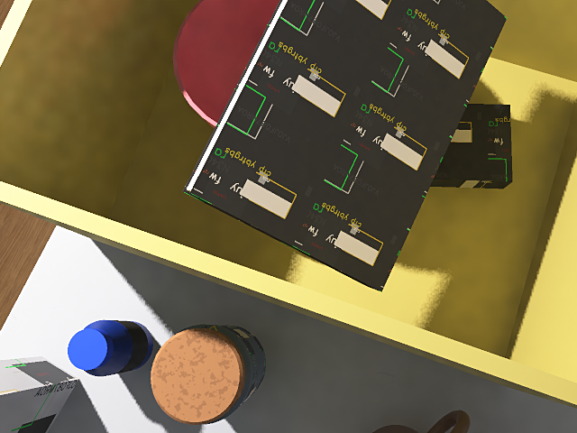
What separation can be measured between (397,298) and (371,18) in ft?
0.810

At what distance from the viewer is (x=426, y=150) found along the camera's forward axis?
1.267ft

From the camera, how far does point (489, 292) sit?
0.495 metres

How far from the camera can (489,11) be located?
39.7 centimetres

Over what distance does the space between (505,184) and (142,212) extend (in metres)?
0.332

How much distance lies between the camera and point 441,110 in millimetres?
388

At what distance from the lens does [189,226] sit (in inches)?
20.59

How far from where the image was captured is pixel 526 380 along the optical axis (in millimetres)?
275

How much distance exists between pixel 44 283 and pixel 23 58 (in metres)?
0.250

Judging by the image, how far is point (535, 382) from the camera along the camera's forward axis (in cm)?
27.4

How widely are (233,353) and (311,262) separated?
0.160 m

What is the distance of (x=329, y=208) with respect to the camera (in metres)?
0.361

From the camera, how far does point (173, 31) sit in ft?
1.758

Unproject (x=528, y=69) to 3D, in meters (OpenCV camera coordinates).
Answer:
(0.229, -0.140, 0.534)

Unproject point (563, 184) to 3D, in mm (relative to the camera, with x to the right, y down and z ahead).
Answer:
(237, -28, 483)

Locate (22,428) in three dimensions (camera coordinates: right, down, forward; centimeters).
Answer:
(-20.9, 16.6, 44.2)

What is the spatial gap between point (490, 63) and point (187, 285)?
1.169ft
